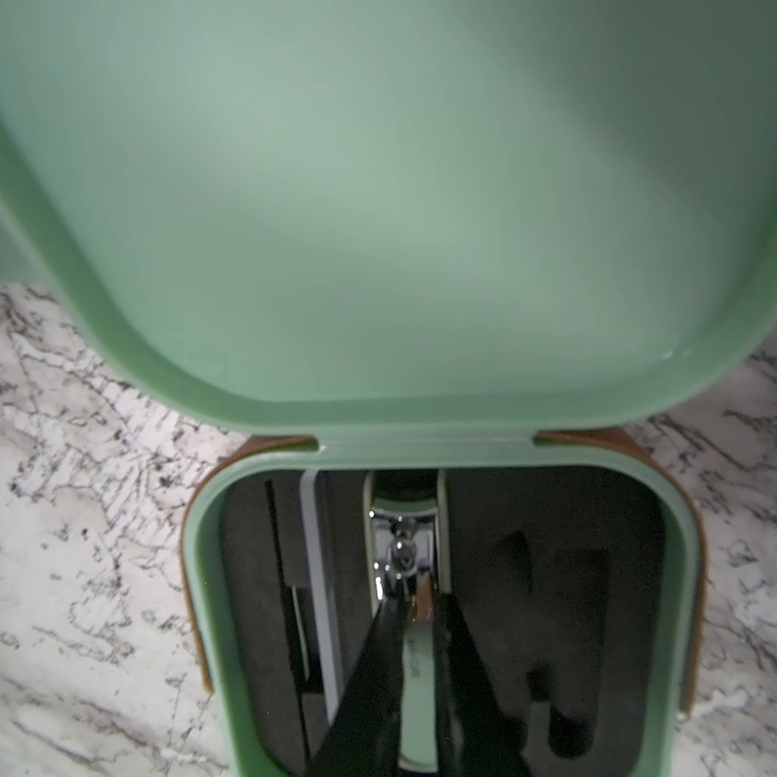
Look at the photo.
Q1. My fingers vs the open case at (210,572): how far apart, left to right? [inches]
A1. 1.9 to the left

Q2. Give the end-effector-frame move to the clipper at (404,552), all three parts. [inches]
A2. 0.2 to the left / 0.6 up / 0.2 forward

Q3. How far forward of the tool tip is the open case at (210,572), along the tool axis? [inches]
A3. 0.2

